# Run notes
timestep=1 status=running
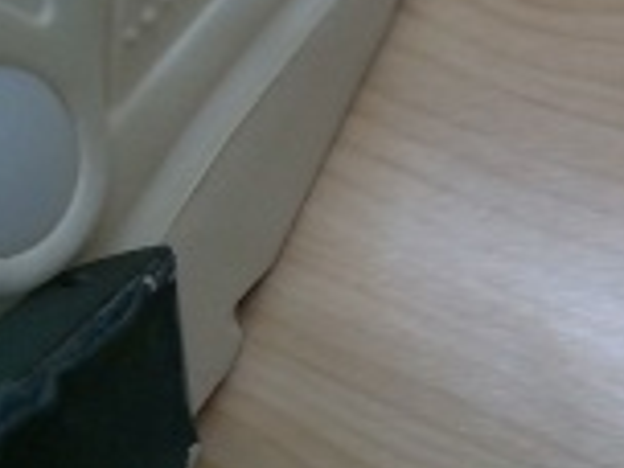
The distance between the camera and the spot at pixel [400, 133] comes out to fourteen centimetres.
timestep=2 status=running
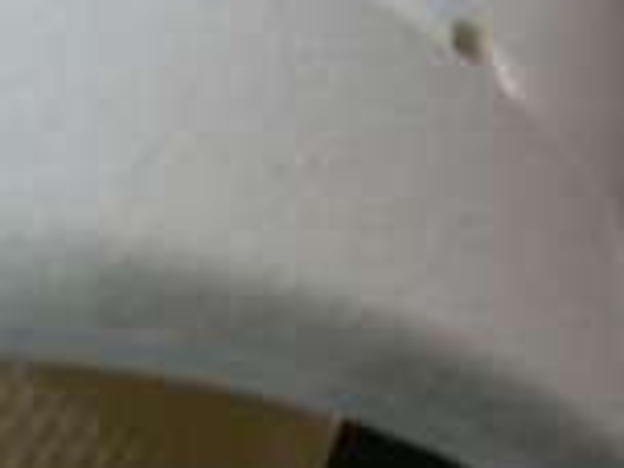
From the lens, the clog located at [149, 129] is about five centimetres away.
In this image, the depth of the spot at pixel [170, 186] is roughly five centimetres.
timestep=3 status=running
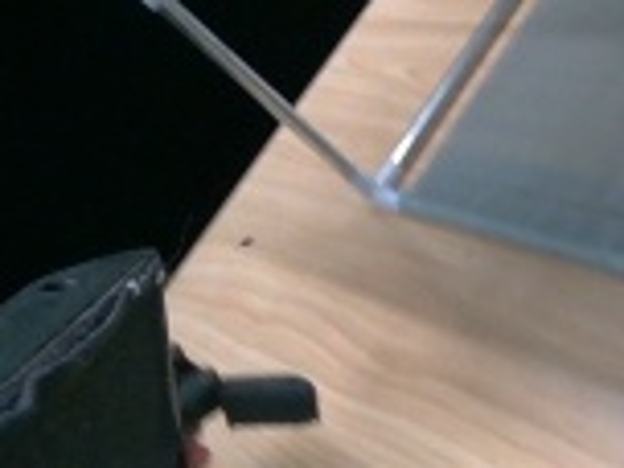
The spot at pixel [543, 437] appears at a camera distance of thirty-five centimetres.
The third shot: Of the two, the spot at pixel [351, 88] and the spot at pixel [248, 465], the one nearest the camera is the spot at pixel [248, 465].
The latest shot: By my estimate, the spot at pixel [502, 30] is fifty-three centimetres from the camera.
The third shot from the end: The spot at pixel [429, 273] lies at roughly thirteen centimetres from the camera.
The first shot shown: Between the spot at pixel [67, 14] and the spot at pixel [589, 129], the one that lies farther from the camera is the spot at pixel [589, 129].
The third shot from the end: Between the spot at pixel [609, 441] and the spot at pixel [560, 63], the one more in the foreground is the spot at pixel [609, 441].
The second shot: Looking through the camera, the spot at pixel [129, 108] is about five centimetres away.
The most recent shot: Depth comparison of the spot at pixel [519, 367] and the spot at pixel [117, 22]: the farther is the spot at pixel [117, 22].
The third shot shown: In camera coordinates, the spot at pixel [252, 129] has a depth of one hundred forty-eight centimetres.
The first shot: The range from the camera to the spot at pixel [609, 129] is thirteen centimetres.
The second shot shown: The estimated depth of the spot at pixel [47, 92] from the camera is five centimetres.
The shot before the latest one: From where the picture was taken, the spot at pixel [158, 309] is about five centimetres away.
